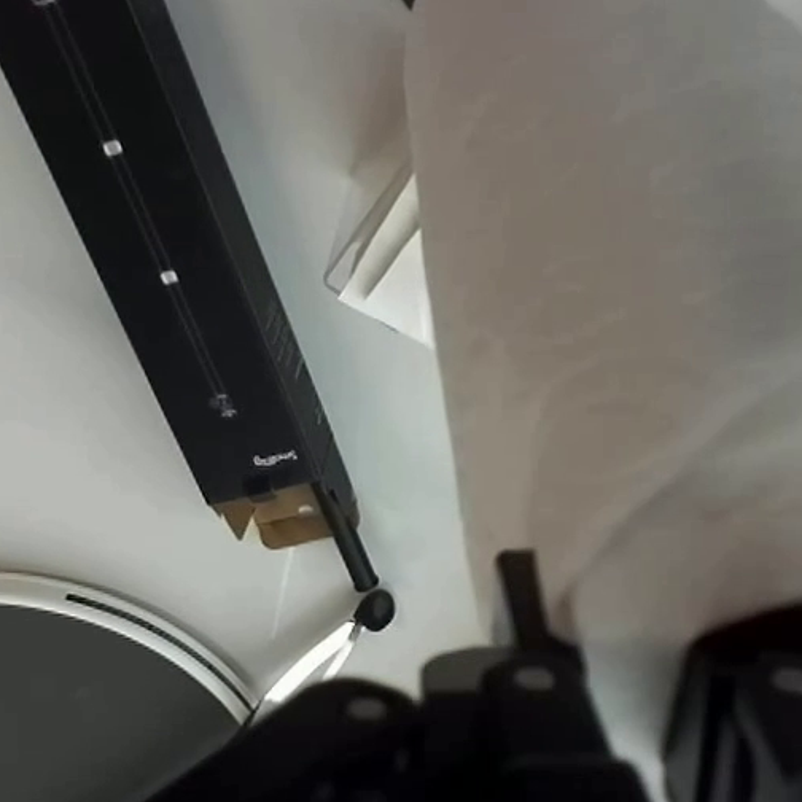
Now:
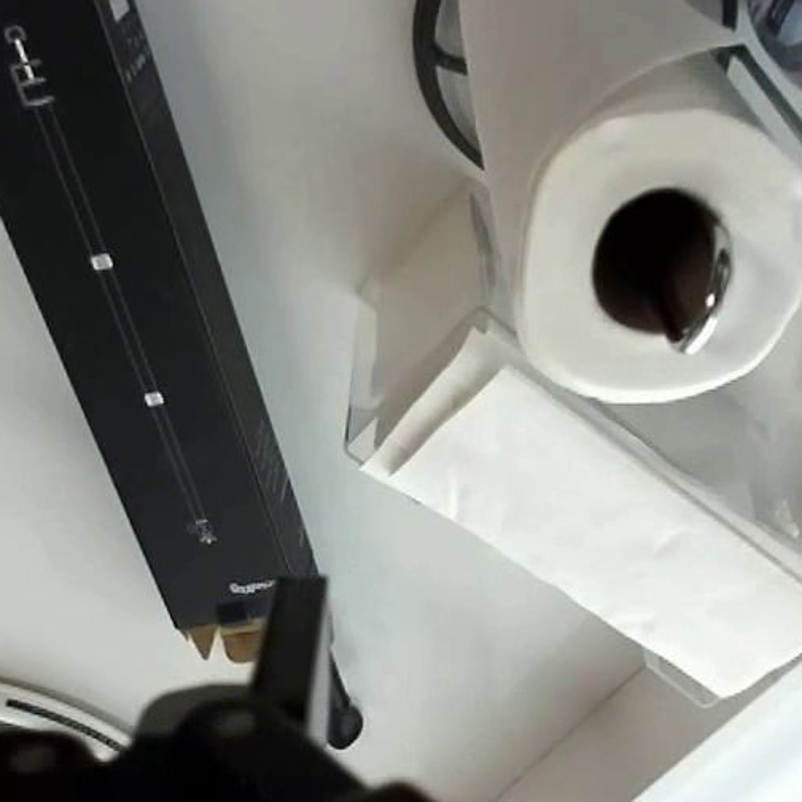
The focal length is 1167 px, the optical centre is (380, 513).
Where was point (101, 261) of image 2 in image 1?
[111, 147]
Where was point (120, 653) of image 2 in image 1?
[163, 544]
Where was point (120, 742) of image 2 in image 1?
[175, 638]
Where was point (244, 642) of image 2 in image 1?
[276, 526]
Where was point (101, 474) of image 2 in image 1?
[135, 370]
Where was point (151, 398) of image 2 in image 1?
[167, 277]
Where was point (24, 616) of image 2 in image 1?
[77, 515]
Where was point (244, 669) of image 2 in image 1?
[280, 557]
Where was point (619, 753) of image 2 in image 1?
hidden
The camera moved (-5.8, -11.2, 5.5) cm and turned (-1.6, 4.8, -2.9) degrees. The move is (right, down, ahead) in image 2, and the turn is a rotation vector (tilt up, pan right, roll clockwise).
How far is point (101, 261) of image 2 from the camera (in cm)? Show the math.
Same point in image 1: (111, 147)
Lens distortion: small
Corrected for the turn = (111, 147) rotated by (1.6, -4.8, 2.9) degrees = (23, 86)
Parallax in y = 86 - 261 = -175 px
Pixels from centre = 86 - 513 = -427 px
Depth = (focal length * move down - pixels from centre * move ahead) / parallax = (1167 * (-11.2) - (-427) * 5.5) / (-175) = (-13070.4 - (-2348.5)) / (-175) = -10721.9 / (-175) = 61.3 cm
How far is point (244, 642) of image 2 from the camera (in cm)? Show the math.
Same point in image 1: (276, 526)
Lens distortion: small
Corrected for the turn = (276, 526) rotated by (1.6, -4.8, 2.9) degrees = (177, 486)
Parallax in y = 486 - 642 = -156 px
Pixels from centre = 486 - 513 = -27 px
Depth = (focal length * move down - pixels from centre * move ahead) / parallax = (1167 * (-11.2) - (-27) * 5.5) / (-156) = (-13070.4 - (-148.5)) / (-156) = -12921.9 / (-156) = 82.8 cm
